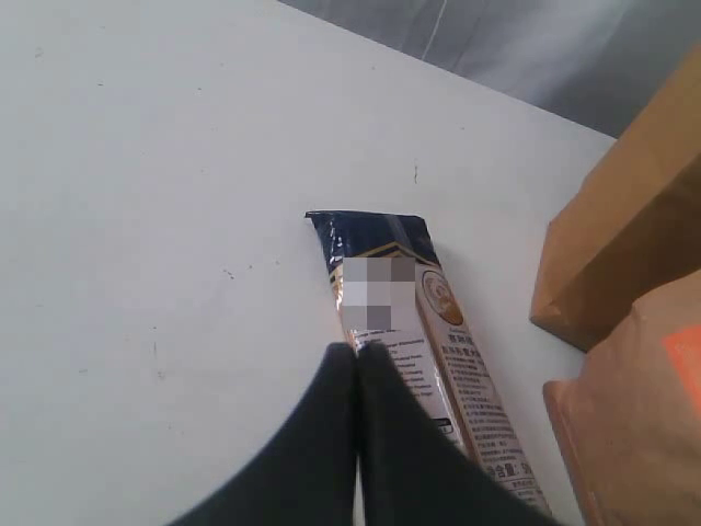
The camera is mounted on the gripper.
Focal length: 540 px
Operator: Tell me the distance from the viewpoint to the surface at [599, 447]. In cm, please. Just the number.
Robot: 31.4
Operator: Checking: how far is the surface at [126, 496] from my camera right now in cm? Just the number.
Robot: 23.5
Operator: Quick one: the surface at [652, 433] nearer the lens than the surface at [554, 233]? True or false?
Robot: true
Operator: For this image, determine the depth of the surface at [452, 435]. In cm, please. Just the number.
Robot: 28.9
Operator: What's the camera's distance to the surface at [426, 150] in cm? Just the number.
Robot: 54.9
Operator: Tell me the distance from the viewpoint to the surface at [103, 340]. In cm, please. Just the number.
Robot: 28.1
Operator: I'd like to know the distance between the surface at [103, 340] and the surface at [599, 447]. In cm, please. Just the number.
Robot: 28.1
